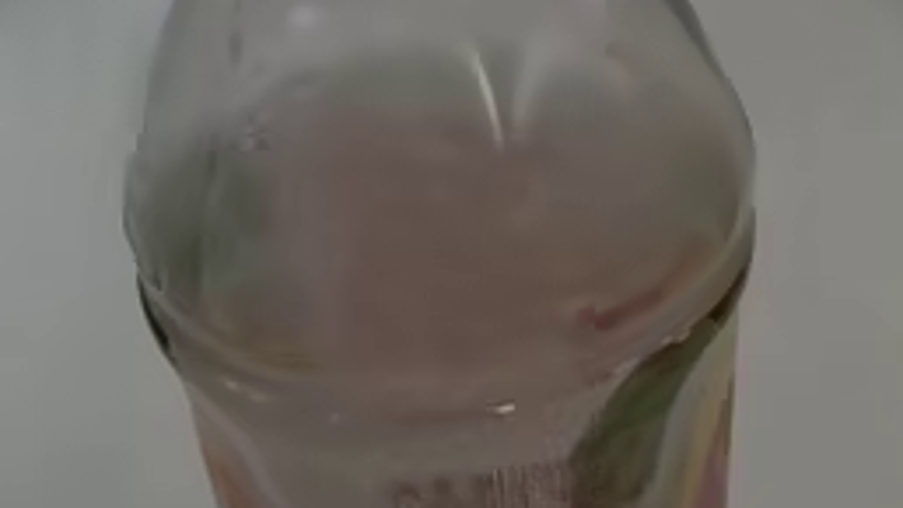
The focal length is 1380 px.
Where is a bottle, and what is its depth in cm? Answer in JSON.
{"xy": [442, 236], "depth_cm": 12.2}
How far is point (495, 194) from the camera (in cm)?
12.2
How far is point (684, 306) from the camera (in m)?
0.133
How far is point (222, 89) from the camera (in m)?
0.123
